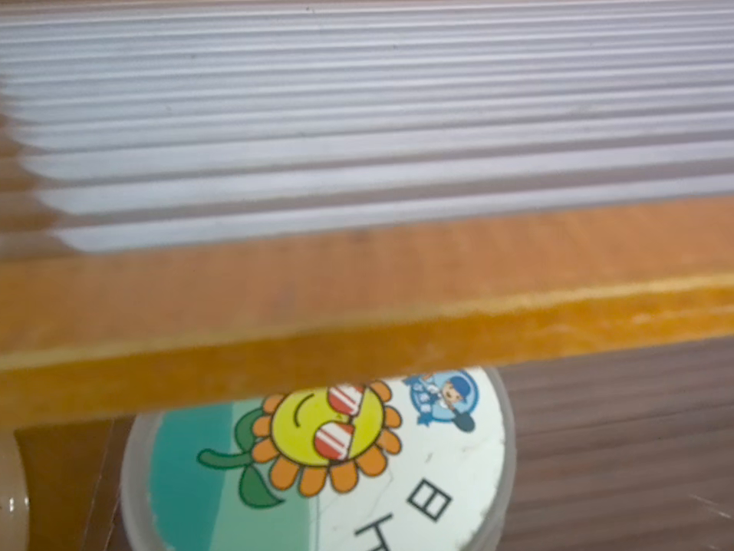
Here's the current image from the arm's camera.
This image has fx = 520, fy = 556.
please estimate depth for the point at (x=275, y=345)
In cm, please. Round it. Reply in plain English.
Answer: The distance between the lens and the point at (x=275, y=345) is 6 cm.
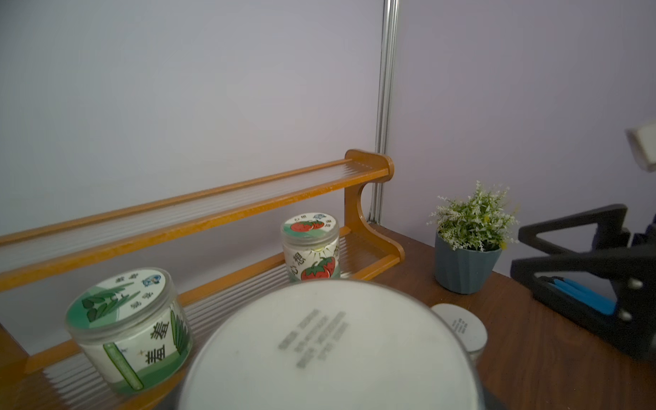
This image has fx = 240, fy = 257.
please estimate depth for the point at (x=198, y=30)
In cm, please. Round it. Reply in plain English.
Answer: The distance between the lens and the point at (x=198, y=30) is 41 cm.
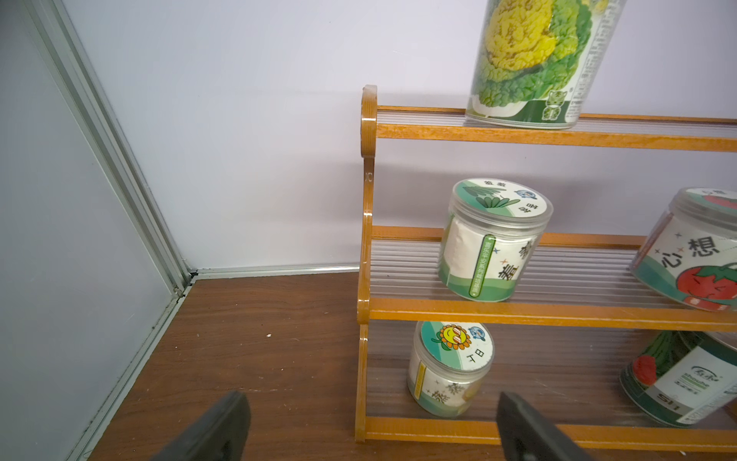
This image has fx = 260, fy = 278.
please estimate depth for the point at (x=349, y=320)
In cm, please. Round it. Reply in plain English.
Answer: The distance between the lens and the point at (x=349, y=320) is 43 cm.
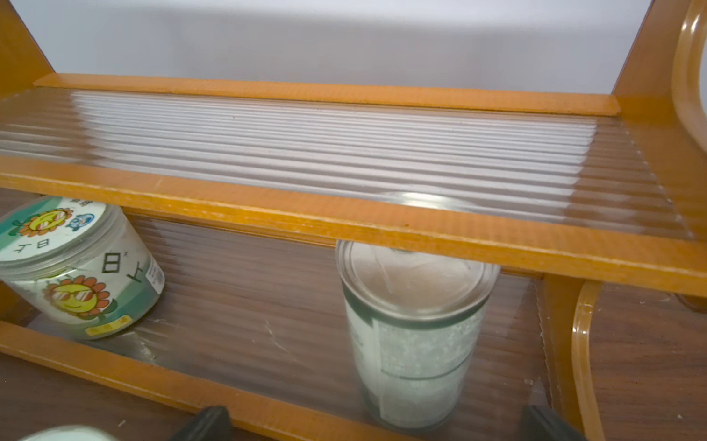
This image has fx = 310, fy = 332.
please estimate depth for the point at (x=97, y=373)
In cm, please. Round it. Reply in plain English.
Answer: The distance between the lens and the point at (x=97, y=373) is 23 cm.
